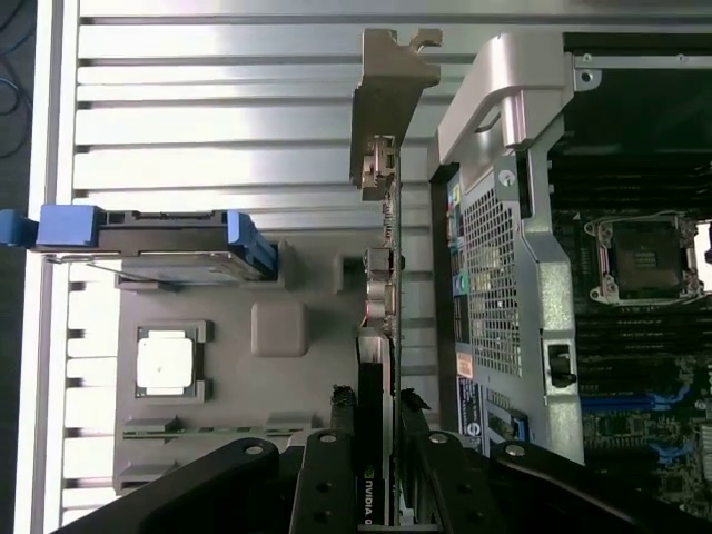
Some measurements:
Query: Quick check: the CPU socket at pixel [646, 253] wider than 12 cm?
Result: no
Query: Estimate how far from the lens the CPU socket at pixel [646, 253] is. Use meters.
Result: Around 0.366 m.
